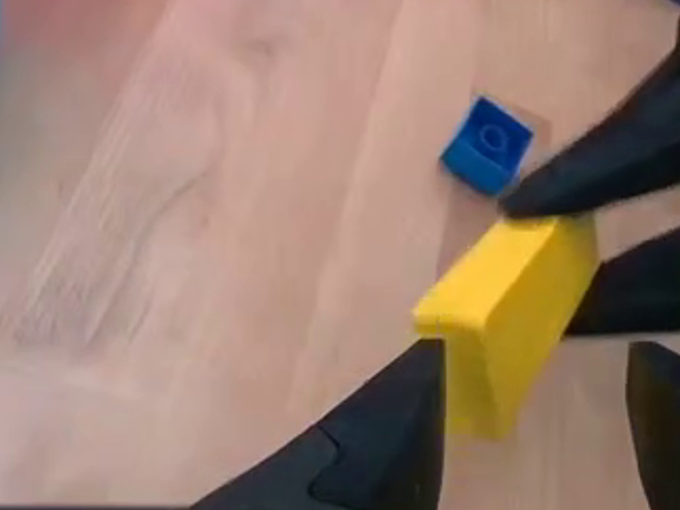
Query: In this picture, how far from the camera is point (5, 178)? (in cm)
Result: 26.1 centimeters
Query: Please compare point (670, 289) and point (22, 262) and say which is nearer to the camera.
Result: Point (670, 289)
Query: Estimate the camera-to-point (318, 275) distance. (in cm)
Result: 28.0 centimeters
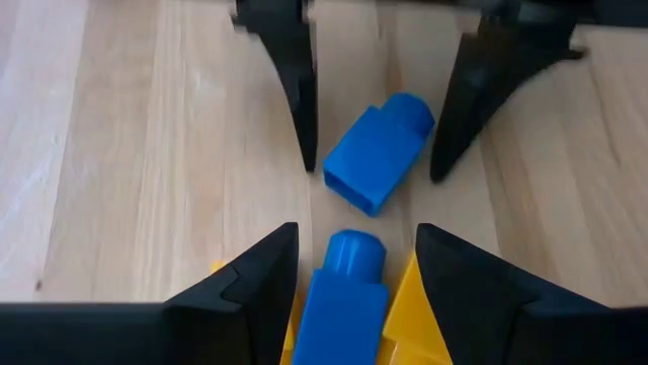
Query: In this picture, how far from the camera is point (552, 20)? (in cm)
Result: 12.5 centimeters
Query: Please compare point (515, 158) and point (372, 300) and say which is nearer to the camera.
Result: Point (372, 300)
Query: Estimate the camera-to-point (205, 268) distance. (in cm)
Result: 16.5 centimeters
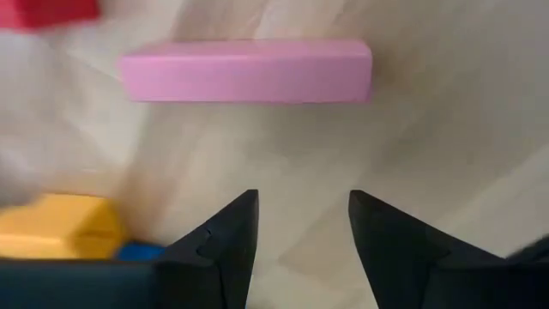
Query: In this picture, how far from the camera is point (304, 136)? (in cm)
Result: 11.5 centimeters
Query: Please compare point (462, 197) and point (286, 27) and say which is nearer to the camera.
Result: Point (286, 27)
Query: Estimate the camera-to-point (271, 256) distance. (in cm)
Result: 15.9 centimeters
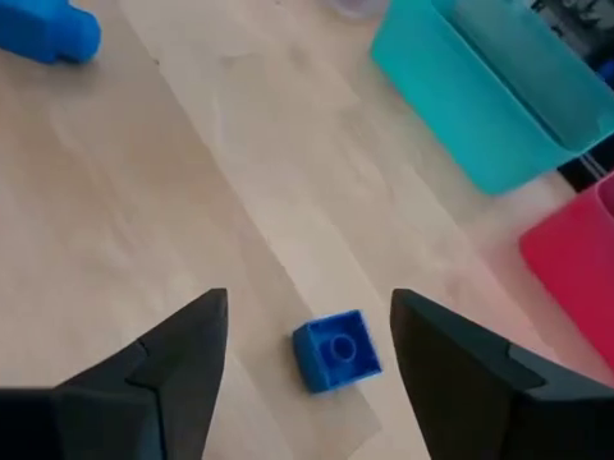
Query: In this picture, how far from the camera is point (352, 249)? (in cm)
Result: 25.8 centimeters
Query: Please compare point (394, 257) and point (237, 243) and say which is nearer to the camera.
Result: Point (237, 243)
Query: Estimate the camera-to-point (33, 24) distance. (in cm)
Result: 20.8 centimeters
